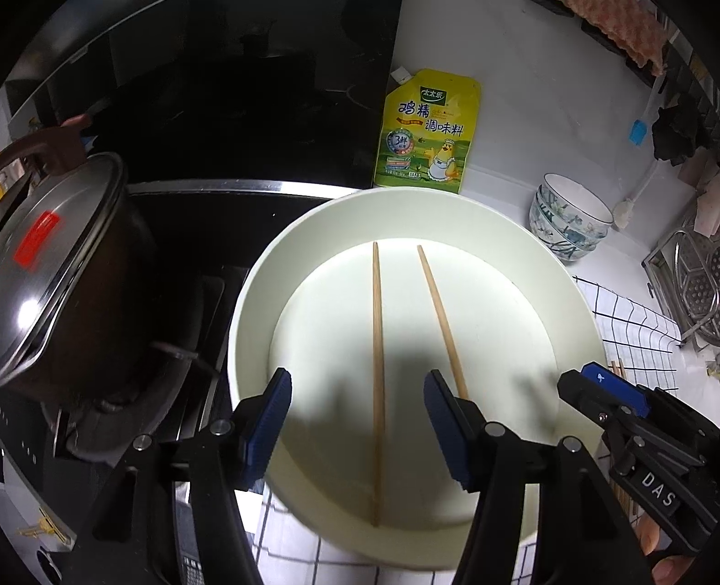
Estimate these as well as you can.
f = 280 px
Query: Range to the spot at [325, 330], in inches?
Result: 8.5
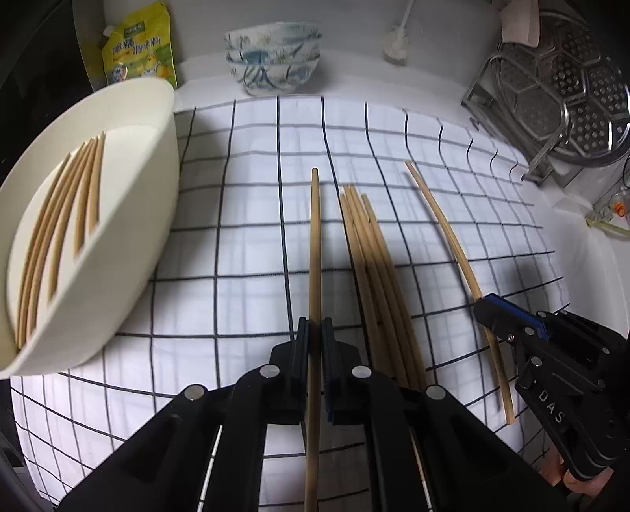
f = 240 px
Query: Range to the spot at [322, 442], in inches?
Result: 4.6
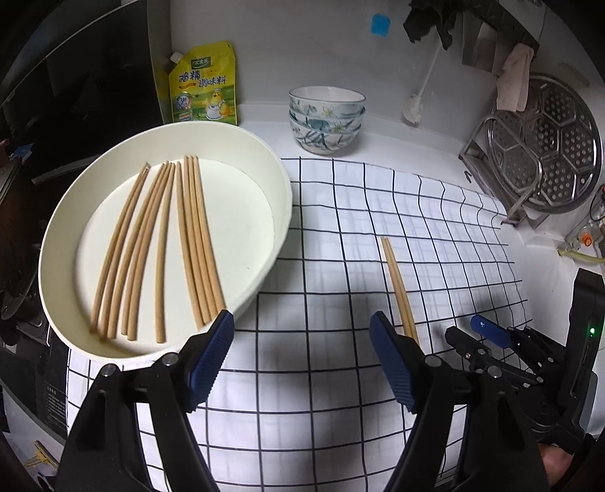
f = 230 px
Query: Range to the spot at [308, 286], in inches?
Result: 9.3
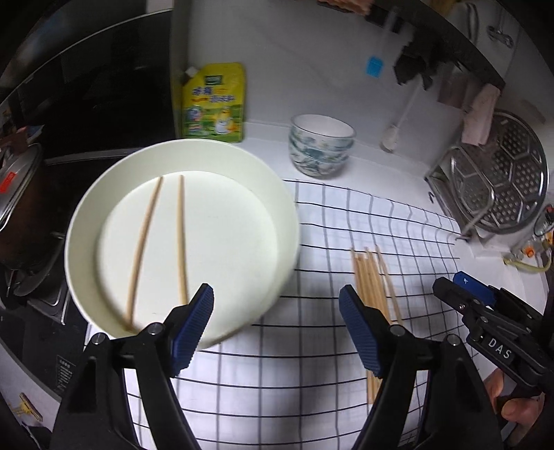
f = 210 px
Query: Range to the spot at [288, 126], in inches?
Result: 17.0
